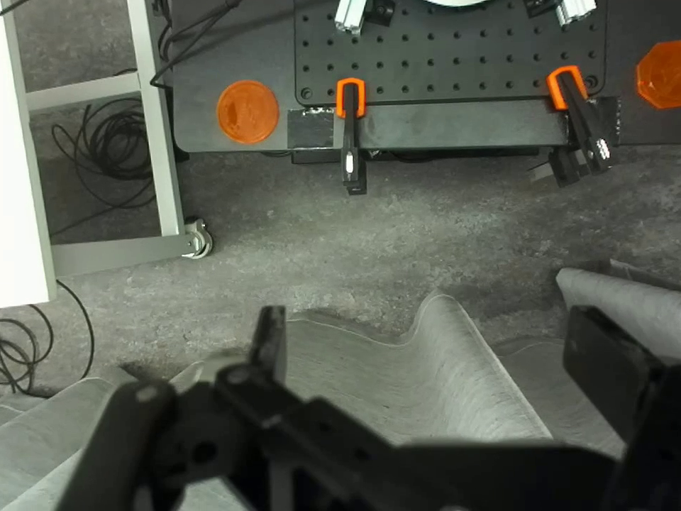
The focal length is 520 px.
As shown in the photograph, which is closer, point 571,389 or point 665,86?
point 665,86

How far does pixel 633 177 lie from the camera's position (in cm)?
142.9

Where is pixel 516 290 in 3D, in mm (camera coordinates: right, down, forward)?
(495, 99, 1486)

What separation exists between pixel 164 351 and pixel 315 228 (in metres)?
0.626

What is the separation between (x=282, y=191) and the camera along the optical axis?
1.540 m

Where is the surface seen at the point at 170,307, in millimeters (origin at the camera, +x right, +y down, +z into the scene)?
(-535, 164, 1617)

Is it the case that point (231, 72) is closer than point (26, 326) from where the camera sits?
Yes

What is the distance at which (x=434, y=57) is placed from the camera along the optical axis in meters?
0.545

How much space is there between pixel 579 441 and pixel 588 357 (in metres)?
0.709

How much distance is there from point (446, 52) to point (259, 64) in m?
0.201

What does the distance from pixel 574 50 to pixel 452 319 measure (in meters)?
0.624

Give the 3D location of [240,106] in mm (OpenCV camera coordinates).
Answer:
(-111, -164, 573)

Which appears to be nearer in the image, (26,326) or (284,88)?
(284,88)

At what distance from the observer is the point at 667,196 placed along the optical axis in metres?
1.424

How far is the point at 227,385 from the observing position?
0.111 m

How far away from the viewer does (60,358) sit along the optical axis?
1.667 m

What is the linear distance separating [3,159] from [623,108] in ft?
2.346

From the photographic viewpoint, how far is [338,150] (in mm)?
575

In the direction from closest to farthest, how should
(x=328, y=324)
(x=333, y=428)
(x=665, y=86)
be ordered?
(x=333, y=428) < (x=665, y=86) < (x=328, y=324)

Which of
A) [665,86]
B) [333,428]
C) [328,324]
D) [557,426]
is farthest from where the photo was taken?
[328,324]

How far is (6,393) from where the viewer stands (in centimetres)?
170.1

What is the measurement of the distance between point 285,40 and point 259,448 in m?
0.541

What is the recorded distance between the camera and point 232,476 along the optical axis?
0.375 ft
